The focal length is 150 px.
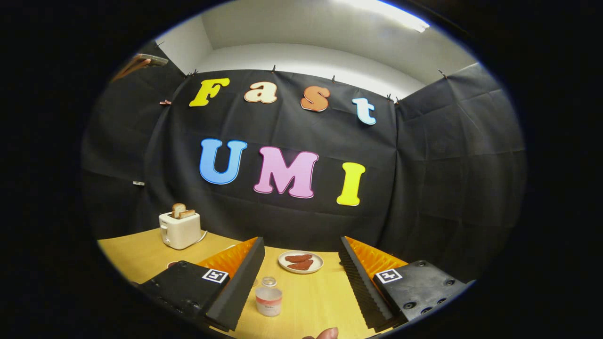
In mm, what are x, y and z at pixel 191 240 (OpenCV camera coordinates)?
(-532, 347, 512)

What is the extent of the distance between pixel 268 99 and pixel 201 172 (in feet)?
2.341

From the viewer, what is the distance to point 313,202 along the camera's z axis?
2.854ft

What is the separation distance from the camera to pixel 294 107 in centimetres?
93.2

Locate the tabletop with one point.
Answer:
(320, 301)

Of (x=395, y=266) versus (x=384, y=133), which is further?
(x=384, y=133)

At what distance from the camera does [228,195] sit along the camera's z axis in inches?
32.76

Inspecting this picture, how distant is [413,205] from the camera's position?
75.3 cm

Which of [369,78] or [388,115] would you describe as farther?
[369,78]

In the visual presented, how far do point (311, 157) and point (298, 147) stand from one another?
0.100m

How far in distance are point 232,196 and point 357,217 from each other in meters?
0.768

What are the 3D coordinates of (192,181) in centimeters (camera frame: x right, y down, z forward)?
(-73.9, 4.1, 81.7)

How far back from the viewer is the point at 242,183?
0.846 meters

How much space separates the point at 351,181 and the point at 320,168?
21.4cm

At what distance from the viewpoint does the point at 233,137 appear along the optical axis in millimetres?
869

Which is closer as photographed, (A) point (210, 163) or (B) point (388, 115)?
(A) point (210, 163)

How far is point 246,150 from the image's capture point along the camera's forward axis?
0.867m

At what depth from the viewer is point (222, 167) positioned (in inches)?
33.25
